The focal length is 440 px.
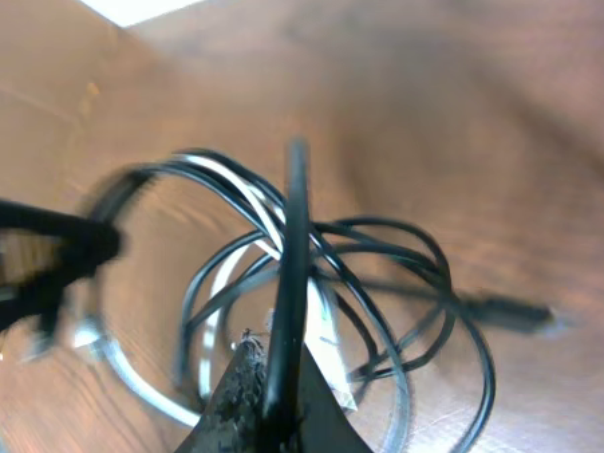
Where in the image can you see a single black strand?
(295, 241)

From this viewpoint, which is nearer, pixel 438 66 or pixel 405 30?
pixel 438 66

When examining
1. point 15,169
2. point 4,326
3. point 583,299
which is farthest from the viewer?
point 15,169

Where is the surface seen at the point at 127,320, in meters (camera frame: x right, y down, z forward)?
(-0.232, 0.126, 0.559)

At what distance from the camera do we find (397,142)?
383 mm

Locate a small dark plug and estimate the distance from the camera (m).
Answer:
[505, 308], 0.299 m

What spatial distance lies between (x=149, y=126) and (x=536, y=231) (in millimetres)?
557

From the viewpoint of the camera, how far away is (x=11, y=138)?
750mm

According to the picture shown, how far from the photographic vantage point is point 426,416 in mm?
309

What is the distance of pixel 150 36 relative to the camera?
0.749 meters

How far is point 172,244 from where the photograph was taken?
54.3cm

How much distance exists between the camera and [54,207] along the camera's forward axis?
0.816m

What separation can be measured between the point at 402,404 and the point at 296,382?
278 millimetres

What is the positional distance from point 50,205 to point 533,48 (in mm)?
835

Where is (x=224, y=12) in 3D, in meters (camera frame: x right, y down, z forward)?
(-0.112, -0.307, 0.614)

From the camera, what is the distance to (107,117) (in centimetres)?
76.9

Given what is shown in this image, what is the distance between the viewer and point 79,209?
73.9 centimetres

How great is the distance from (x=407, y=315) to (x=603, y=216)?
13.9cm

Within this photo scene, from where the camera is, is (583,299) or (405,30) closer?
(583,299)
